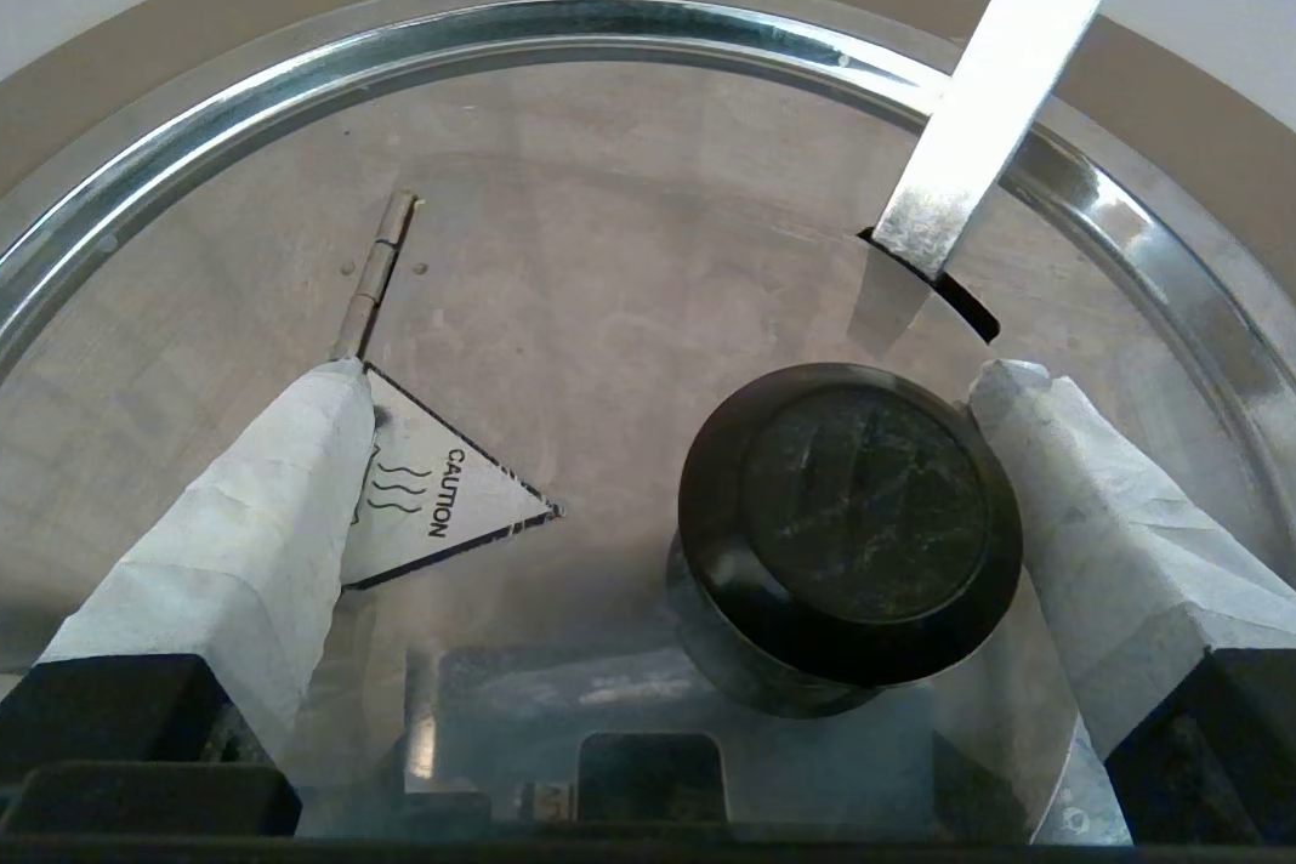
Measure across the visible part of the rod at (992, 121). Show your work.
Actual size: about 1.5 cm
Opposite edges: (943, 93), (1022, 138)
Size in pixels = sqrt((1022 - 943)^2 + (138 - 93)^2) = 91 px
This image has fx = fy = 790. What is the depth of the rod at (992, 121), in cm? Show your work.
Distance from the camera = focal length * actual size / size in pixels = 790 * 1.5 / 91 = 13.0 cm
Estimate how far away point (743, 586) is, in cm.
9.6
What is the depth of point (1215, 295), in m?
0.14
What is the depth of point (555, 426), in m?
0.13
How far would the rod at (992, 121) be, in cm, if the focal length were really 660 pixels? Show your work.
Distance from the camera = focal length * actual size / size in pixels = 660 * 1.5 / 91 = 10.9 cm
